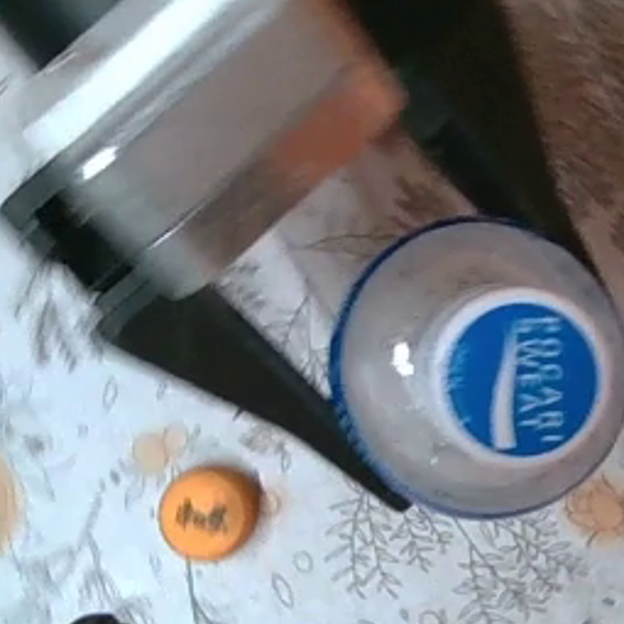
Query: What's the grasp width for the orange cap at (x=211, y=502)?
a: 0.018 m
b: 0.010 m
c: 0.031 m
d: 0.006 m
Result: c
Query: what's the real distance the Pocari Sweat bottle at (x=478, y=356) to the orange cap at (x=211, y=502)
a: 1.124 m
b: 0.169 m
c: 0.318 m
d: 0.597 m
Result: b
Query: distance camera the Pocari Sweat bottle at (x=478, y=356)
a: 0.076 m
b: 0.018 m
c: 0.037 m
d: 0.156 m
Result: d
